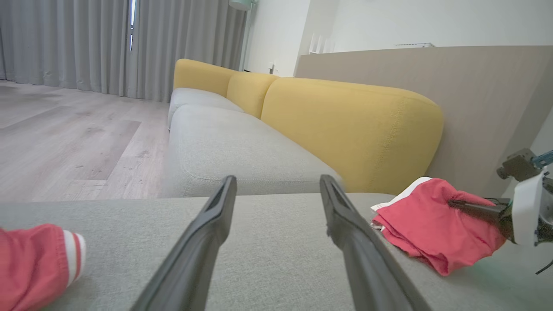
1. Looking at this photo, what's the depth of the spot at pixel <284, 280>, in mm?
228 mm
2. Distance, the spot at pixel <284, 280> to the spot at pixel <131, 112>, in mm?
2566 mm
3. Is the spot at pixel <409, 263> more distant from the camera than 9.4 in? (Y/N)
Y
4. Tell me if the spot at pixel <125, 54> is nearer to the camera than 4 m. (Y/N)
Y
